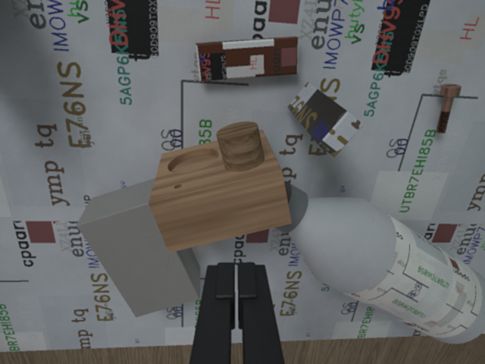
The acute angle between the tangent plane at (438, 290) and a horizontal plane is 25 deg.
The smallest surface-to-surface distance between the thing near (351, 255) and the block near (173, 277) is 5.8 centimetres.
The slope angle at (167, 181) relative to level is 90 deg.
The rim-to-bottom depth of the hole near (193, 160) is 0.5 centimetres.
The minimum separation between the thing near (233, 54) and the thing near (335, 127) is 1.1 centimetres.
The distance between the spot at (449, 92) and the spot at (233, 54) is 13.7 centimetres.
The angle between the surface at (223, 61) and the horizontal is 0 deg.
